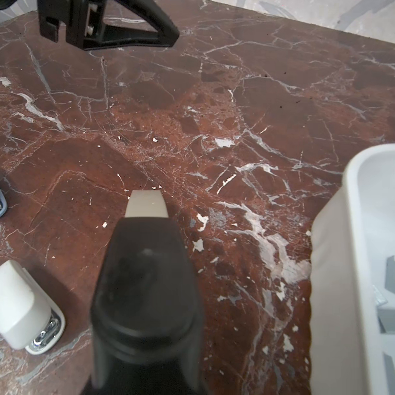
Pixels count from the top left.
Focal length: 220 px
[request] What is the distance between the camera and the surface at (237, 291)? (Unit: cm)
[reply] 17.7 cm
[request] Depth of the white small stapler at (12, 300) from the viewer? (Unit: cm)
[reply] 10.7 cm
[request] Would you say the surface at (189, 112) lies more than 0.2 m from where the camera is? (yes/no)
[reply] yes
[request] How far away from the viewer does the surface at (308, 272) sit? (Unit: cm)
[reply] 19.7 cm
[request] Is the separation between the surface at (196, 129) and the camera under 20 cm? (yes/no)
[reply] no
